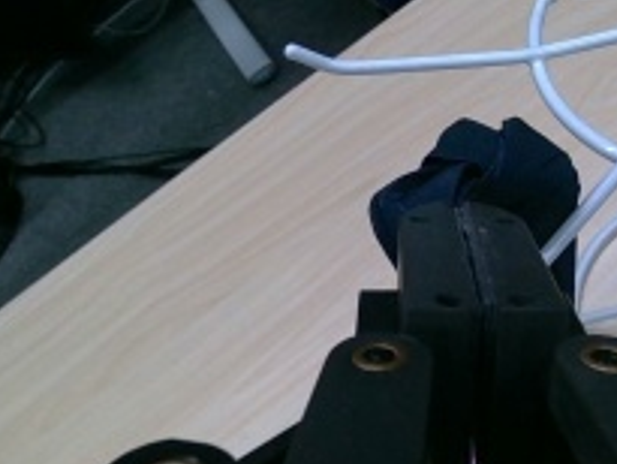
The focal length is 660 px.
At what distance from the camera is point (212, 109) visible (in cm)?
148.3

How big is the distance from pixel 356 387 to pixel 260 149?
0.406 m

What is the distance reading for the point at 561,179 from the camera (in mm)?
155

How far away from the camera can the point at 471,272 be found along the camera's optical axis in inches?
3.78

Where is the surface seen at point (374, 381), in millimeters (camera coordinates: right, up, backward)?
(8, -17, -72)

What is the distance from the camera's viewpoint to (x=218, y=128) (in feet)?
4.756

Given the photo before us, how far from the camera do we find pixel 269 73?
1.454m

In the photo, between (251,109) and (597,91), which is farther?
(251,109)

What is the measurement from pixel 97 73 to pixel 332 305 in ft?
4.916

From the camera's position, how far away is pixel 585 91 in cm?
37.7

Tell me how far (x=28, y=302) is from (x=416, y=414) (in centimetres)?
47.3

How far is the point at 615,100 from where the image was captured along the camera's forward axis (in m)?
0.365

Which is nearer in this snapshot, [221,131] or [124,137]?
[221,131]

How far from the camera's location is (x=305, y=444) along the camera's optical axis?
6.3cm

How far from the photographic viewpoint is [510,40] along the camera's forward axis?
1.380 ft

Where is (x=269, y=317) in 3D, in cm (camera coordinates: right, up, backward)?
(-2.2, -5.1, -39.6)

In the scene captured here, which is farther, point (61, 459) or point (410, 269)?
point (61, 459)

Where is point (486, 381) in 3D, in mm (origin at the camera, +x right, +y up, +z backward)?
(24, -20, -86)

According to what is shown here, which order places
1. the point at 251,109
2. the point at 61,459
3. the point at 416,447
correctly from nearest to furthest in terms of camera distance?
the point at 416,447 < the point at 61,459 < the point at 251,109

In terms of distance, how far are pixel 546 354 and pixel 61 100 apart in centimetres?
178.7

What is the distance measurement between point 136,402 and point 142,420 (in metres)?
0.013

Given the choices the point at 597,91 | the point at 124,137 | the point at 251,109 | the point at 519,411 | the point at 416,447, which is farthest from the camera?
the point at 124,137

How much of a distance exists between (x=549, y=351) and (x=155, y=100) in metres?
1.572
